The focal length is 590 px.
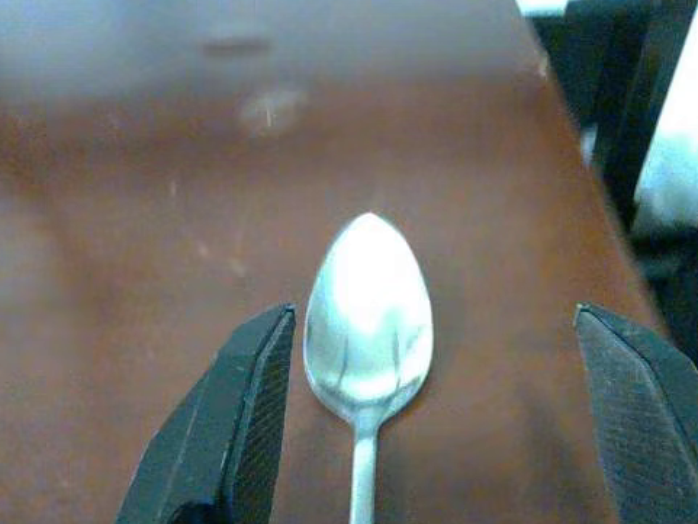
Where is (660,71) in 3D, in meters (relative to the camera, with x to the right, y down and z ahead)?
(0.376, -0.229, 0.685)

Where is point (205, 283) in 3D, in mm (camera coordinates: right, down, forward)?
(-54, 8, 224)

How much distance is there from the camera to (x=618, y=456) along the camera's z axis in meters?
0.090

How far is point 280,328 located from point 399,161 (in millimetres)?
195

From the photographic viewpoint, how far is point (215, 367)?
88mm

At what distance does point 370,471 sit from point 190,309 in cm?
9.5

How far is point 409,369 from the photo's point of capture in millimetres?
165

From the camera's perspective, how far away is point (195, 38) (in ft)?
1.334

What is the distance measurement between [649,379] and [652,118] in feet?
2.456

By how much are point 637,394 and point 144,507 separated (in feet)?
0.223

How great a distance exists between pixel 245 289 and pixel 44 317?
73 mm

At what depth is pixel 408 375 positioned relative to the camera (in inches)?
6.48

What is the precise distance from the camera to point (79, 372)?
0.197 meters

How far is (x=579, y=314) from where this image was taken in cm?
10.6

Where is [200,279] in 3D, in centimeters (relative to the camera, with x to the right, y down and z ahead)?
(-5.6, 0.7, 22.6)

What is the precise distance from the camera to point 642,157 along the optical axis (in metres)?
0.746

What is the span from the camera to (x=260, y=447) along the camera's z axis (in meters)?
0.082

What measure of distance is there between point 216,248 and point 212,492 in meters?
0.178
